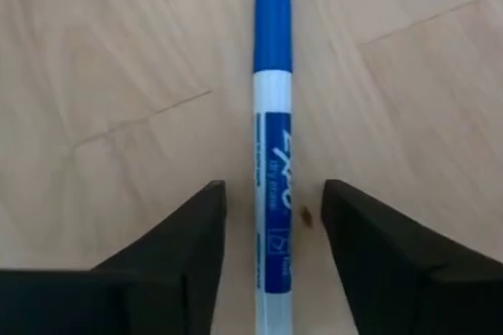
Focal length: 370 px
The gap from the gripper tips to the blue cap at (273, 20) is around 49 millimeters.
